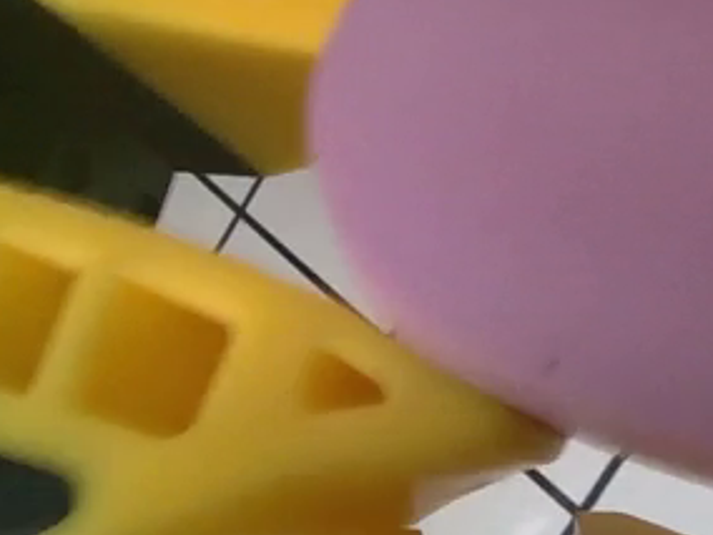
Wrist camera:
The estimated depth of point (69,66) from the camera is 0.120 meters.
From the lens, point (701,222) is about 0.060 meters away.
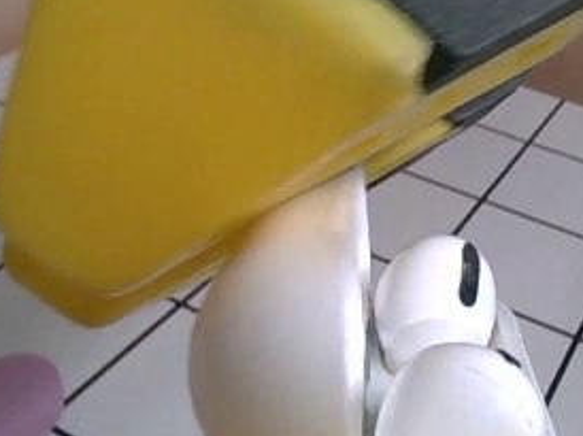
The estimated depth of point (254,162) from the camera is 0.071 meters.
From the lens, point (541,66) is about 0.770 meters away.
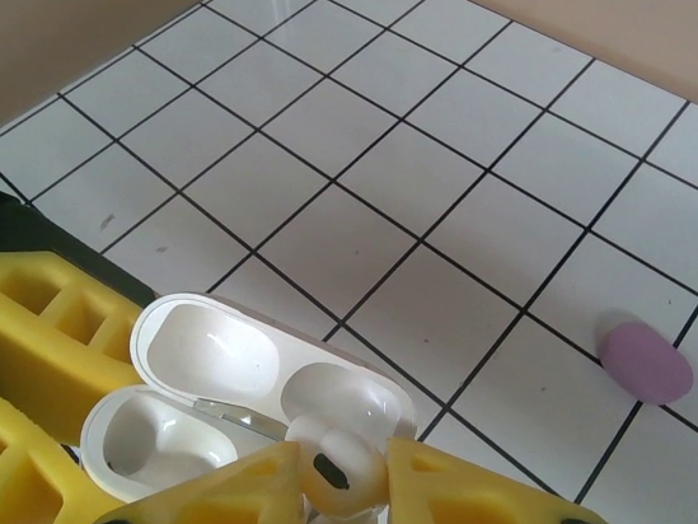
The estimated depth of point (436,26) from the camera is 0.572 meters.
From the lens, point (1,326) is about 0.092 meters away.
